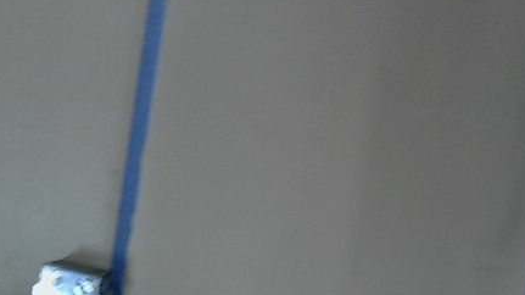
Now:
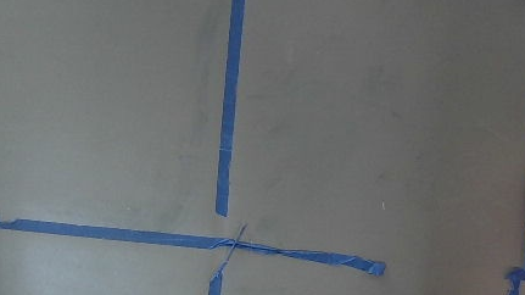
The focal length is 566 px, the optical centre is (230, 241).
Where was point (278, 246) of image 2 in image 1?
out of view
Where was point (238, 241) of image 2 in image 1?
out of view
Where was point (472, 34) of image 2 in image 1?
out of view
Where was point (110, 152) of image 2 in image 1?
[375, 256]
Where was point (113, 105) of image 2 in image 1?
[389, 191]
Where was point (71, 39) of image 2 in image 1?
[337, 94]
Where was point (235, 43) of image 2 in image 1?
out of view
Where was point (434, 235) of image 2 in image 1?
out of view
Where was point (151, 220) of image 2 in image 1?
out of view
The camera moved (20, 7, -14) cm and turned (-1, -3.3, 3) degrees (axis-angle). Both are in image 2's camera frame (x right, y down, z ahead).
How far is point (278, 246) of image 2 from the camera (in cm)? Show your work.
In image 1: out of view, so can't triangulate
Depth by eye ≈ 45.8 cm
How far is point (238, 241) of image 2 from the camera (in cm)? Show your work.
In image 1: out of view, so can't triangulate
Depth by eye ≈ 46.0 cm
